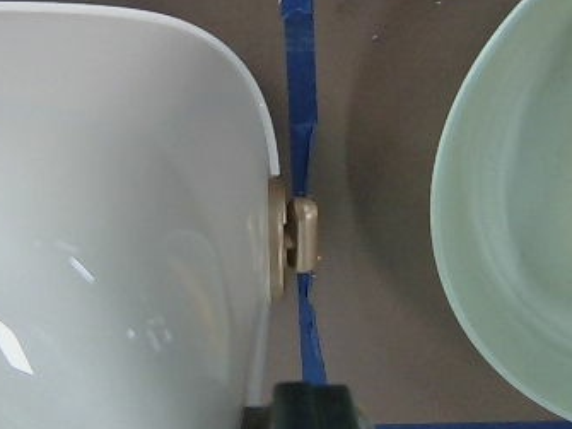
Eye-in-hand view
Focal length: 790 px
Operator: what is distance between the small beige lever at 301,231 and pixel 555,332
Round it.
Robot: 12 centimetres
Operator: For this image, determine the depth of the small beige lever at 301,231. Round it.
Robot: 25 centimetres
Operator: Determine whether pixel 555,332 is positioned at a distance of less than 70 centimetres from the camera. Reply YES or NO.
Robot: YES
